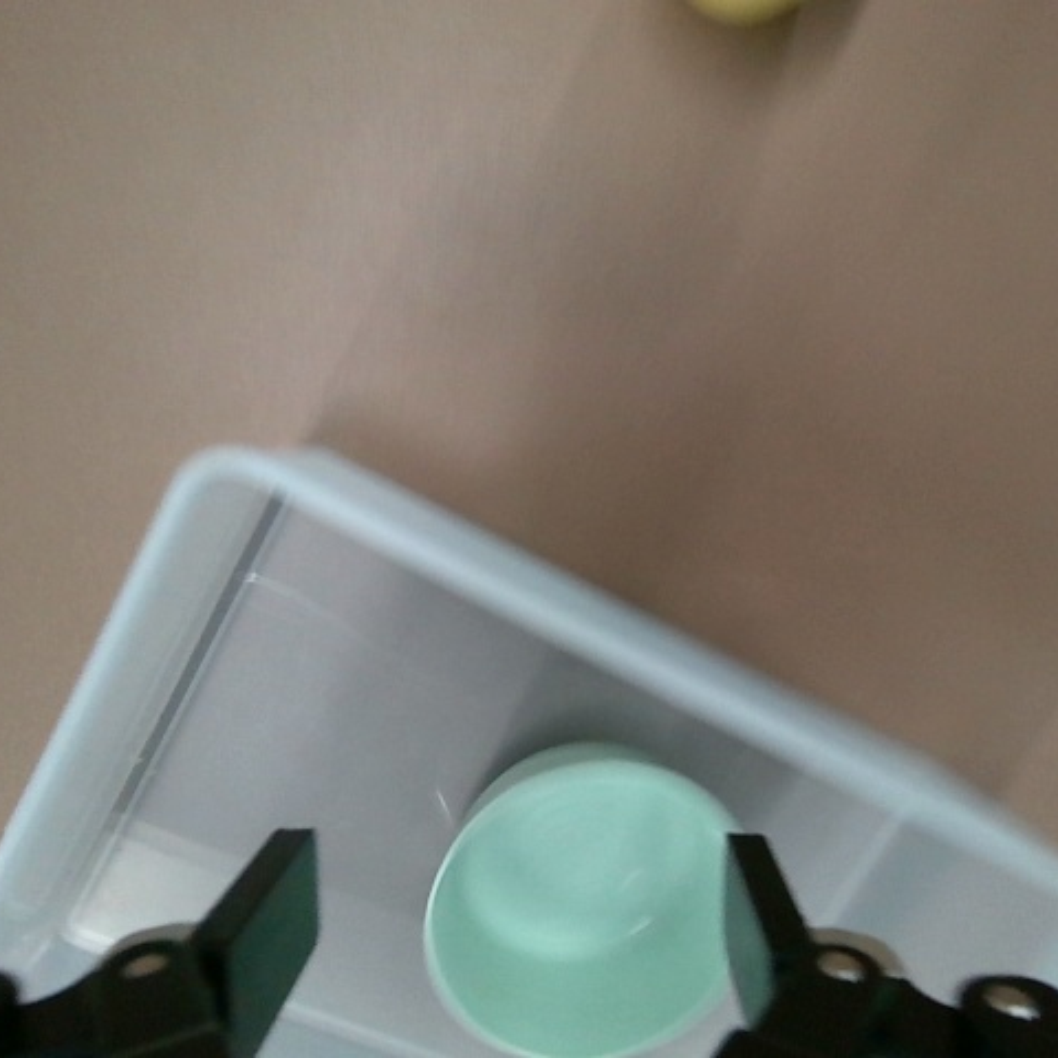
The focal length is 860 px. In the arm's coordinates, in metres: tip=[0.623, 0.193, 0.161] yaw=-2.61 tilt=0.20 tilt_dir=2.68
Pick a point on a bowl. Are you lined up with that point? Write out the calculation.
Bowl: pixel (580, 893)
Spot straight below the gripper: (500, 610)
Gap right in the picture ~ 0.025 m
Gap up in the picture ~ -0.115 m
Picture right, in the arm's axes = (cos(yaw), sin(yaw)) = (cos(-2.61), sin(-2.61)) = (-0.862, -0.507)
Picture up, in the arm's axes = (-sin(yaw), cos(yaw)) = (0.507, -0.862)
Move = gap right * picture right + gap up * picture up = 0.025 * (-0.862, -0.507) + (-0.115) * (0.507, -0.862) = (-0.080, 0.086) m
Target = tip + move = (0.623, 0.193) + (-0.080, 0.086) = (0.543, 0.279) m
Length of the move = sqrt((-0.080)**2 + 0.086**2) = 0.117 m
Lined up (within 0.02 m)? 0.117 >= 0.02, so no
